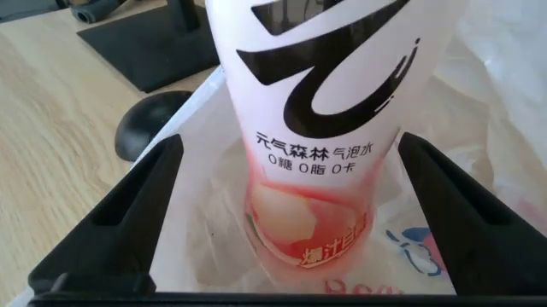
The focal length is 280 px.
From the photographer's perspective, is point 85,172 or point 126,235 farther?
point 85,172

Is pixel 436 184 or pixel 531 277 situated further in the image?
pixel 436 184

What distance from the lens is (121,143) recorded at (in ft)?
0.70

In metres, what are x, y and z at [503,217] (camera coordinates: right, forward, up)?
(0.064, 0.075, -0.018)

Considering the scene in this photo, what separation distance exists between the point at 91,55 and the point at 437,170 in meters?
0.38

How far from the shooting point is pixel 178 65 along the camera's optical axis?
29.4cm

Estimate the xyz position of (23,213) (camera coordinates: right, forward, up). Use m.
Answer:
(-0.163, 0.181, -0.040)

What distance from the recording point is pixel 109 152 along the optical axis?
221 millimetres

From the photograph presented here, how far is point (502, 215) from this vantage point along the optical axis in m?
0.08

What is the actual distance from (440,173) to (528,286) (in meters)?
0.04

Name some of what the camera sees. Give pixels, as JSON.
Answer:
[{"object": "bottle", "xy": [316, 127]}]

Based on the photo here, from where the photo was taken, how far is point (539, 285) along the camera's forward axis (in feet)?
0.19

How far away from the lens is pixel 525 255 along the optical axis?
6.5cm

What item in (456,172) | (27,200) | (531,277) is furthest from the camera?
(27,200)

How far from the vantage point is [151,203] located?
87 mm

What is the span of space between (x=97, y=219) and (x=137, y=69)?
0.858ft

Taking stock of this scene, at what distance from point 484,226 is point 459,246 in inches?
0.42

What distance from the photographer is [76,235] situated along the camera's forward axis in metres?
0.07
